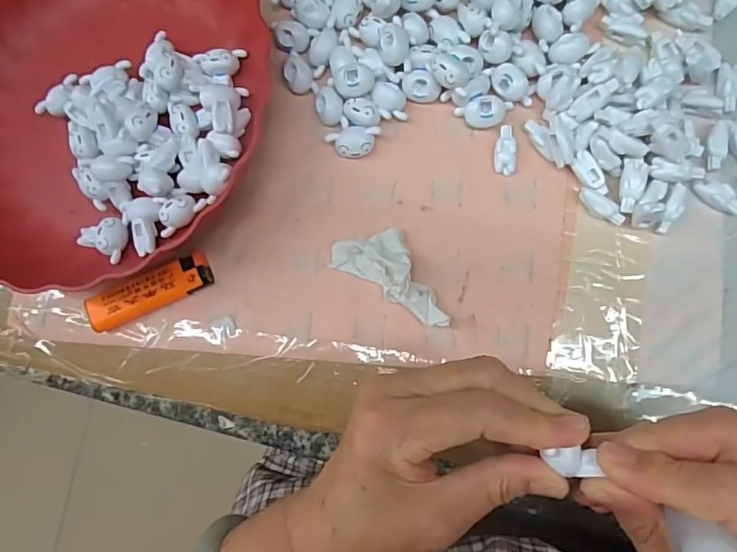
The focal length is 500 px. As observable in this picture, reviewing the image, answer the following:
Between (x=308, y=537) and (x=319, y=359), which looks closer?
(x=308, y=537)

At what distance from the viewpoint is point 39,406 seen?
158.7cm

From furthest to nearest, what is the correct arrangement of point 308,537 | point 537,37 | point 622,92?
point 537,37 > point 622,92 > point 308,537

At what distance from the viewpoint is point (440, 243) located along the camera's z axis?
0.303 m

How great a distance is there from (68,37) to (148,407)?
0.274 metres

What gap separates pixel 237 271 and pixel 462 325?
0.146 m

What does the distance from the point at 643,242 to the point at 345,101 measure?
0.198m

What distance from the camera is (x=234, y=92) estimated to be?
1.056 ft

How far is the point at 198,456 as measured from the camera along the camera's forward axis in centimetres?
114.1

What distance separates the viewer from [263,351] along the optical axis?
316 mm

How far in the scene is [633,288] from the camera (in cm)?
28.1

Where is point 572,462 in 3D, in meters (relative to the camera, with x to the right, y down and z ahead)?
(0.082, 0.075, 0.197)

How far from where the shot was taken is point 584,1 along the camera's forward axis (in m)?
0.294

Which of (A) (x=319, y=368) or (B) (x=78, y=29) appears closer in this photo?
(A) (x=319, y=368)

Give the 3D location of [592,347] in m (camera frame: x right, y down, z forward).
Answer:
(0.129, 0.041, 0.281)

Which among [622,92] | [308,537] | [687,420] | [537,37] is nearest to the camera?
[687,420]

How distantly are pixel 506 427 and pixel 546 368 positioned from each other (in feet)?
0.354

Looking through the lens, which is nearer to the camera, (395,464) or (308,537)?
(395,464)

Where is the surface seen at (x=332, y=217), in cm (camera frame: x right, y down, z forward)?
(-2.3, -3.7, 32.0)

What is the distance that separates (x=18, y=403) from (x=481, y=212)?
168.0 cm

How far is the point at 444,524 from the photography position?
195 millimetres

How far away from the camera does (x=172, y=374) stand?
324mm

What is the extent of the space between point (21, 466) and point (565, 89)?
74.88 inches
